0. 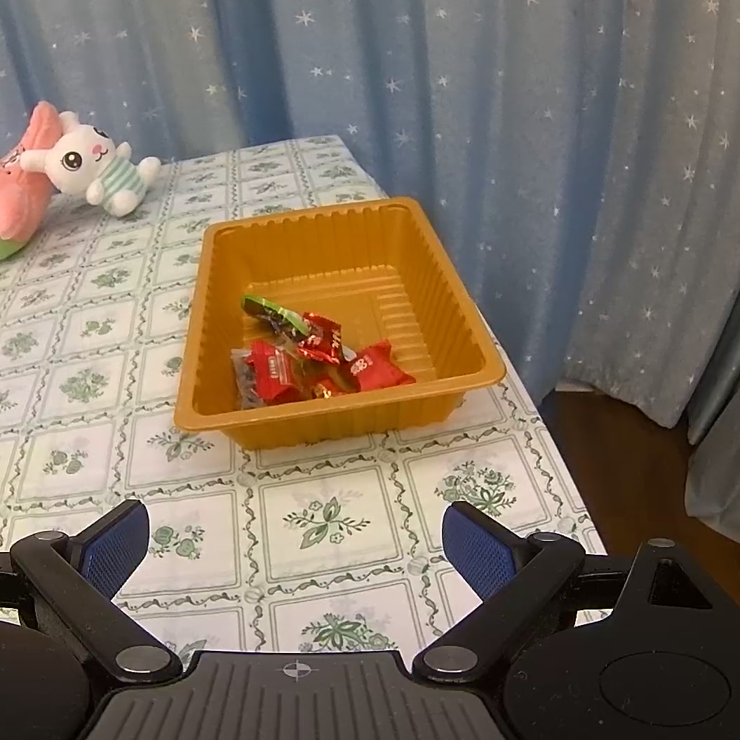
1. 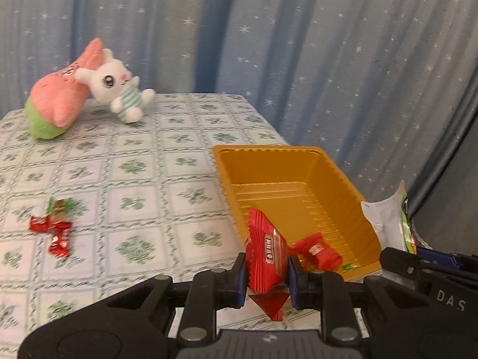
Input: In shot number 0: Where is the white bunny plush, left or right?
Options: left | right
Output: left
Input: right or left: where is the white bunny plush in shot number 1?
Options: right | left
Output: left
